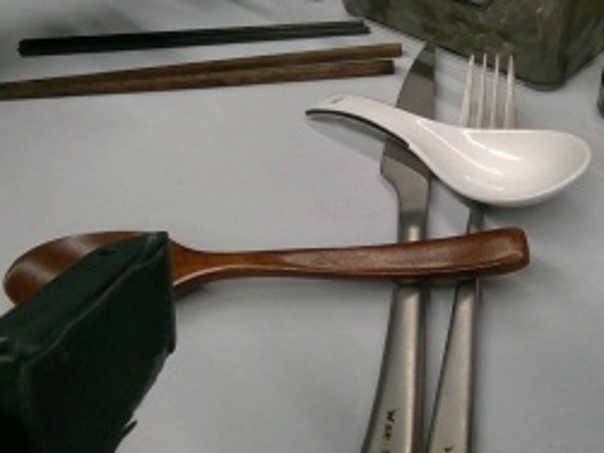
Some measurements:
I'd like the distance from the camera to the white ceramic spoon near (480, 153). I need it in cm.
19 cm
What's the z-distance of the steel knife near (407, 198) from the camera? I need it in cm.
19 cm
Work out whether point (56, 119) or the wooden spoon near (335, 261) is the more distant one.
point (56, 119)
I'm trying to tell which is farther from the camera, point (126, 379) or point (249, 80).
point (249, 80)
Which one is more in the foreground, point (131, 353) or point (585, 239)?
point (131, 353)
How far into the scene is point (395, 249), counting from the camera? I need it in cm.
17 cm
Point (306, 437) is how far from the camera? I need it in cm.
15 cm
